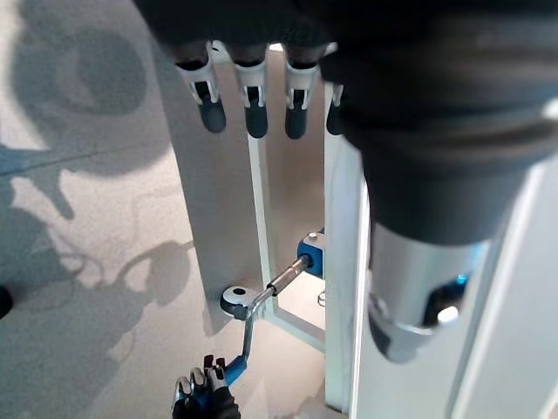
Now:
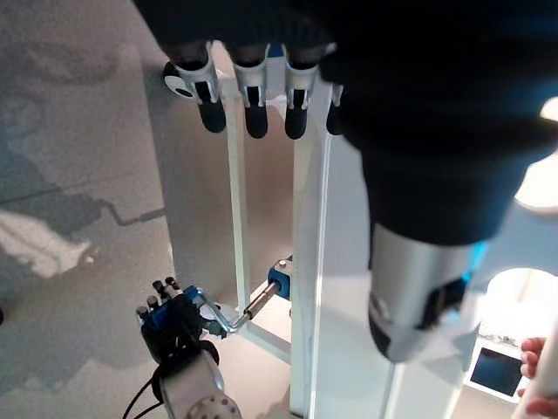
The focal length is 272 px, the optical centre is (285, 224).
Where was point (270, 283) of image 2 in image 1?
[299, 257]
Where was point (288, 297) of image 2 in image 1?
[320, 274]
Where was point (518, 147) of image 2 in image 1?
on the gripper
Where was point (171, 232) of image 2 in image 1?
[189, 211]
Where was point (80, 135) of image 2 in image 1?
[83, 99]
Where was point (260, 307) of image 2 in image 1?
[286, 283]
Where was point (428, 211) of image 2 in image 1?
on the gripper
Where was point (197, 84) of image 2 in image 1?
on the gripper
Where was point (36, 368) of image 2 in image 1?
[53, 354]
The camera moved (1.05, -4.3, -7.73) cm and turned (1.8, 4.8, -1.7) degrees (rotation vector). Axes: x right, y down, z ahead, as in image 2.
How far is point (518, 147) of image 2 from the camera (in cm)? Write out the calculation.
Same point in image 1: it moves with the camera, so can't triangulate
Estimated depth ≈ 5.6 cm
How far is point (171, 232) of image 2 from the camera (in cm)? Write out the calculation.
Same point in image 1: (189, 211)
Lens distortion: small
Without the rotation = (189, 211) rotated by (-1.8, -4.8, 1.7) degrees = (163, 216)
Shift in y = 216 - 232 = -16 px
Pixels from centre = 216 - 224 = -8 px
Depth = (focal length × move down - pixels from centre × move ahead) / shift = (272 × (-4.3) - (-8) × (-7.73)) / (-16) = (-1169.6 - 61.84) / (-16) = -1231.44 / (-16) = 77.0 cm
